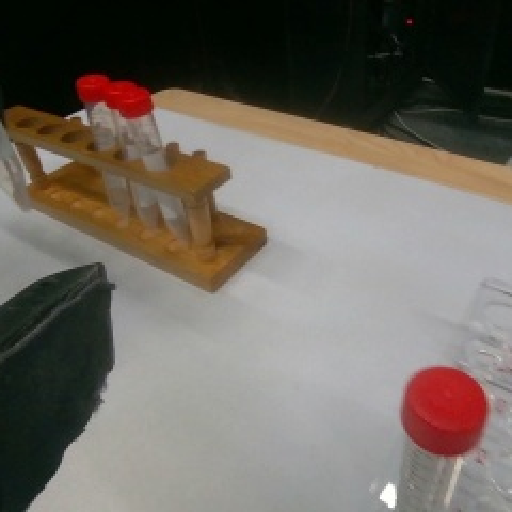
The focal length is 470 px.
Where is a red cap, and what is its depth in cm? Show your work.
Pixel: (444, 402)
Edges: (436, 454), (452, 370)
Apparent span = √((452 − 436)² + (454 − 370)²) = 86 px
Actual span ≈ 2.1 cm
Distance = focal length × actual span ÷ apparent span = 470 × 2.1 ÷ 86 = 11.5 cm
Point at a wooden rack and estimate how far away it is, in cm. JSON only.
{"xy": [69, 197], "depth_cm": 41.7}
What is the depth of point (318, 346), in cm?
29.0
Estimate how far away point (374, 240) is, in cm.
36.7
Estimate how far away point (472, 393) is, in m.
0.117
